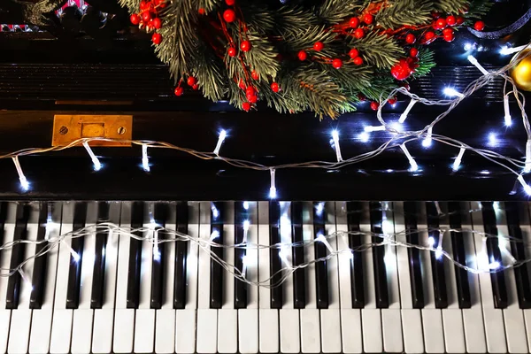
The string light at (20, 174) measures 0.005 m across.
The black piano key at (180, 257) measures 0.012 m across.
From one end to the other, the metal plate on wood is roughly 0.081 m.
